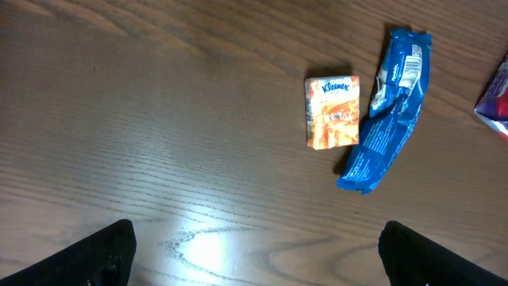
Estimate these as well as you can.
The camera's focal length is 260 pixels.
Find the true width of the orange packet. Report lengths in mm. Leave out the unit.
57
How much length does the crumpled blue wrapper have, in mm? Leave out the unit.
192
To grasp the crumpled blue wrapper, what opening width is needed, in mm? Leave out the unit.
53
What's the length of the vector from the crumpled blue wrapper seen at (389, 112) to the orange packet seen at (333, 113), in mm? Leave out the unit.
69
